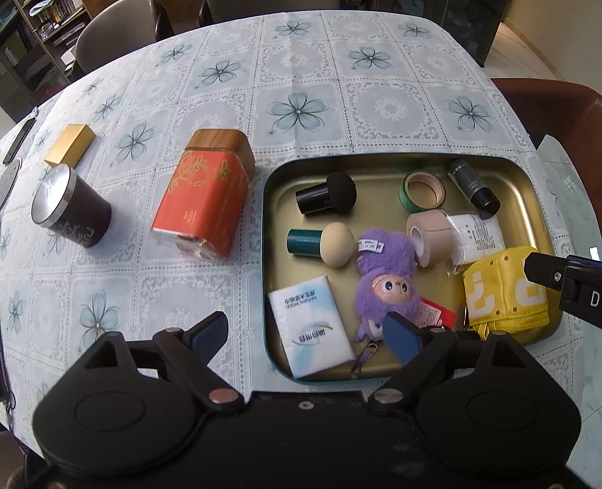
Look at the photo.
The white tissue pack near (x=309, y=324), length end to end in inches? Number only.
2.8
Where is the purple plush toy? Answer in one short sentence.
The purple plush toy is in the gold-coloured tray.
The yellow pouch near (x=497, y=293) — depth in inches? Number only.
7.3
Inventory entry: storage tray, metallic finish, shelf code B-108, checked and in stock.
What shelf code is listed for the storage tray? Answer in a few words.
B-108
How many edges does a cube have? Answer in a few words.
Twelve edges
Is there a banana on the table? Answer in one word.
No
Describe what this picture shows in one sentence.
A black gripper is held over a table with a floral cloth, where a tray holds a plush toy and various small items, with a few containers standing beside it.
